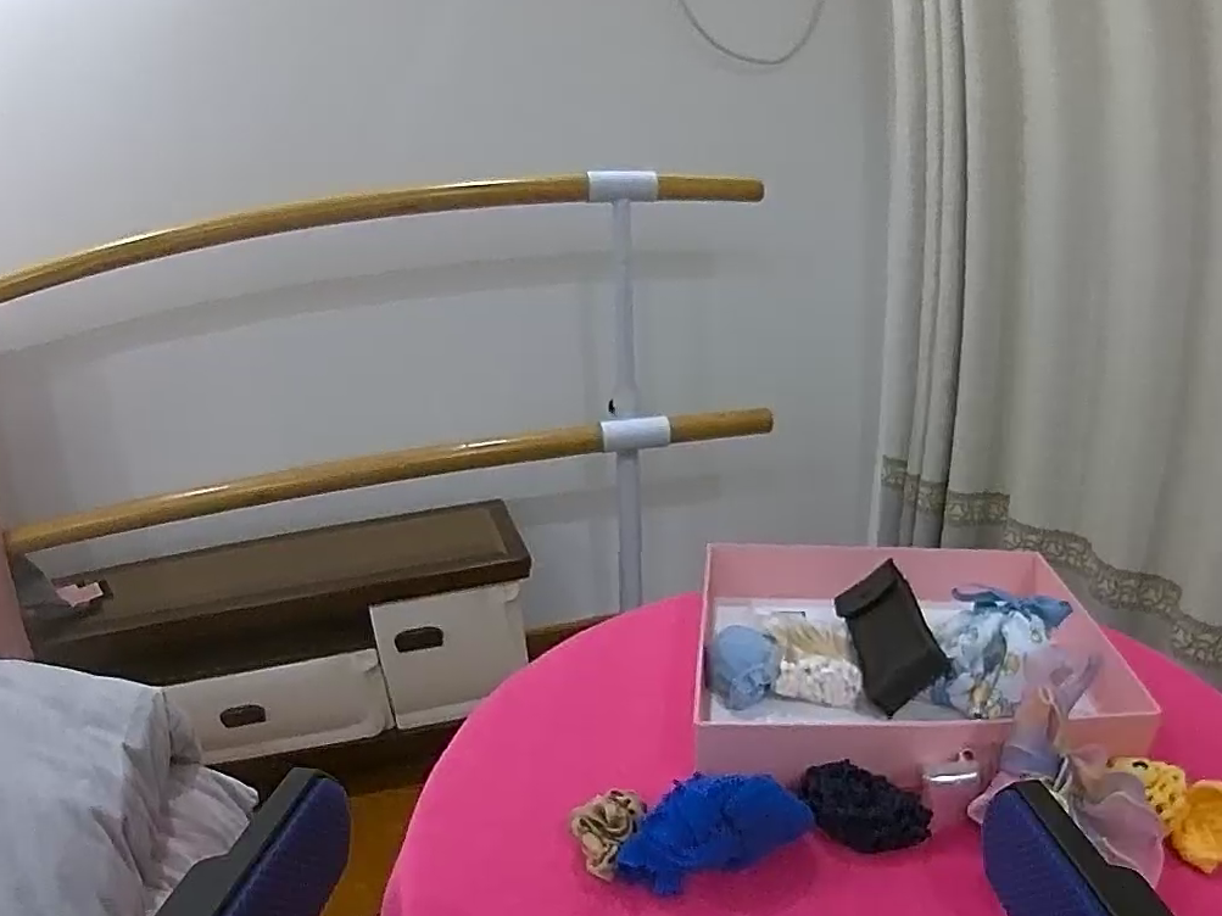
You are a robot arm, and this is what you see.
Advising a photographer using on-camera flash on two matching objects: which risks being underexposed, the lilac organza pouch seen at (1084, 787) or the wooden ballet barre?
the wooden ballet barre
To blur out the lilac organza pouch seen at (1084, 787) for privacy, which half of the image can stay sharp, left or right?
left
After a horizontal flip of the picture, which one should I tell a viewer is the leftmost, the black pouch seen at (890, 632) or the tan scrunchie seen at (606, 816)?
the black pouch
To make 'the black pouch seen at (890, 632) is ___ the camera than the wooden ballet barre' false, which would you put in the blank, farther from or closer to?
farther from
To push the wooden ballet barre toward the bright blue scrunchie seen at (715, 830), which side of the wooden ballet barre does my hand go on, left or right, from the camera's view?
left
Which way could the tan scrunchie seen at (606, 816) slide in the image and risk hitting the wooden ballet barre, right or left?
left
